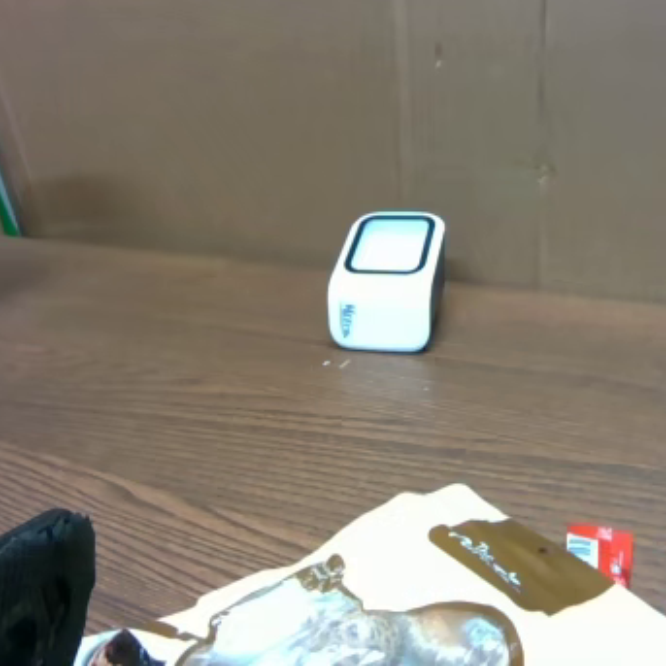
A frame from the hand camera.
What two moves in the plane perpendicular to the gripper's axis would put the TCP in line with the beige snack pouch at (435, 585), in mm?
right by 16 mm and down by 158 mm
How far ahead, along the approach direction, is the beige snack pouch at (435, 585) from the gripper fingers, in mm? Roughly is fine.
136 mm
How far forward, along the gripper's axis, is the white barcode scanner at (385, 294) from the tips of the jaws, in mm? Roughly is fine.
413 mm
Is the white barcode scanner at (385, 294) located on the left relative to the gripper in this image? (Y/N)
Y
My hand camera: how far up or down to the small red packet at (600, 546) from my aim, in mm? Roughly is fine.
down by 175 mm
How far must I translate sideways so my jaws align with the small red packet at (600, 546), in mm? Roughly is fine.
right by 104 mm
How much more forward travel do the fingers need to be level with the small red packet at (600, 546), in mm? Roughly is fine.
176 mm
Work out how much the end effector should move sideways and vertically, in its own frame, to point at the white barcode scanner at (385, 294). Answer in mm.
left by 14 mm and down by 132 mm
